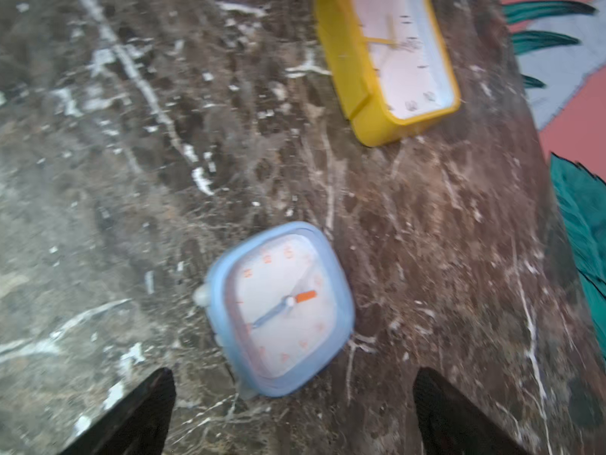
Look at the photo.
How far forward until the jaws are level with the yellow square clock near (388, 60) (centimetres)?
21
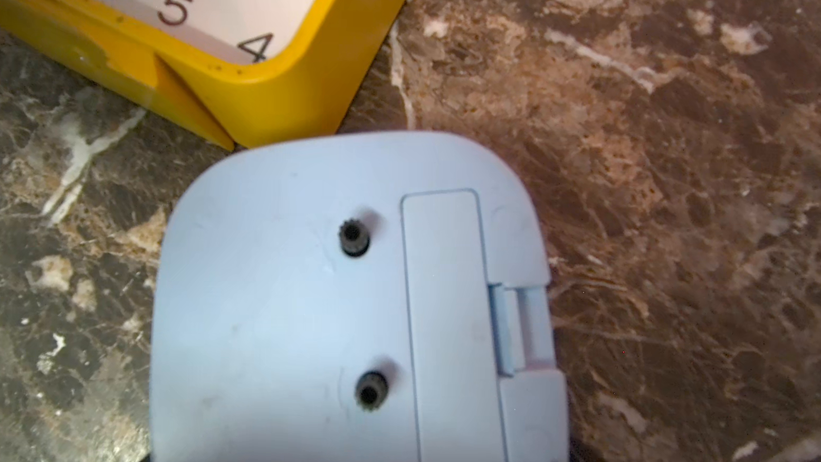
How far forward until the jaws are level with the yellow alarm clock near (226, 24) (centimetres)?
6
